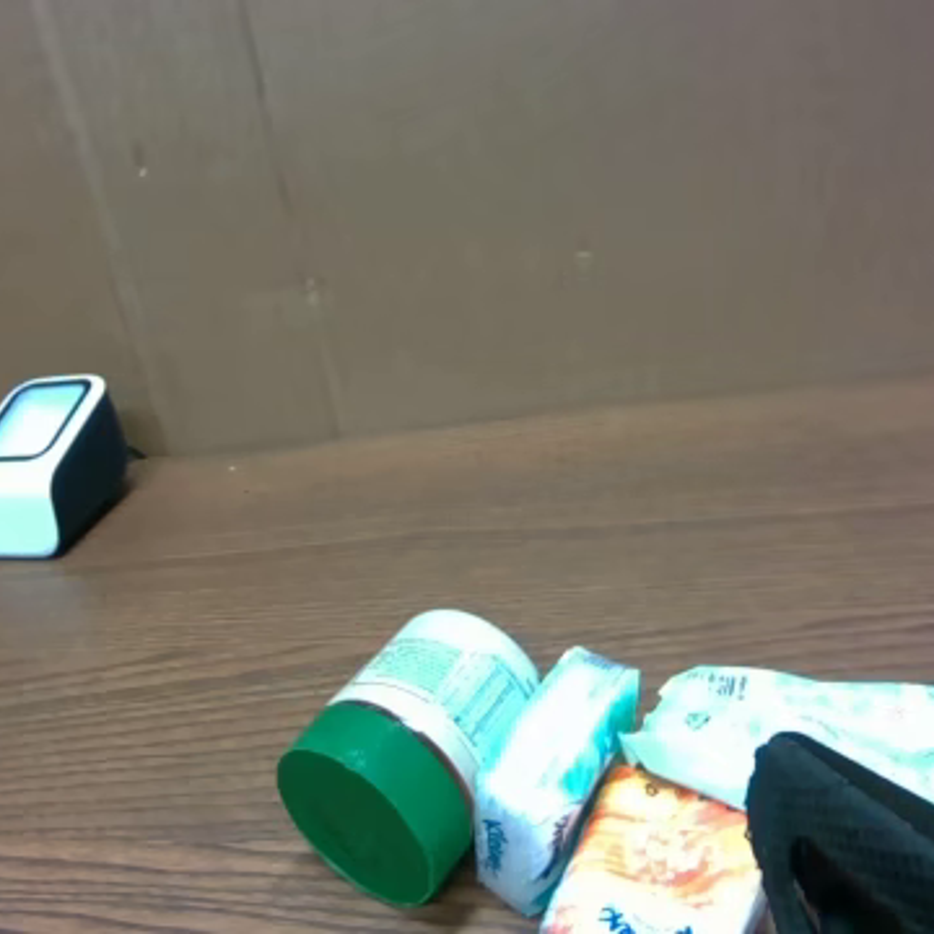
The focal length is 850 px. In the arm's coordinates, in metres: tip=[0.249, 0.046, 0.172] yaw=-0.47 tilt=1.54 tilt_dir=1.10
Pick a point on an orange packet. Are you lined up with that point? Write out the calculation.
Orange packet: at (662, 867)
Spot straight below the gripper: below the image
Offset right in the image ≈ 0.063 m
Offset up in the image ≈ 0.101 m
Image right, in the arm's axes = (cos(yaw), sin(yaw)) = (cos(-0.47), sin(-0.47)) = (0.892, -0.453)
Image up, in the arm's axes = (-sin(yaw), cos(yaw)) = (0.453, 0.892)
Move = offset right × image right + offset up × image up = 0.063 × (0.892, -0.453) + 0.101 × (0.453, 0.892) = (0.102, 0.062) m
Goal = tip + move = (0.249, 0.046) + (0.102, 0.062) = (0.351, 0.108) m
Length of the move = √(0.102² + 0.062²) = 0.119 m
Lined up (within 0.02 m)? 0.119 ≥ 0.02, so no
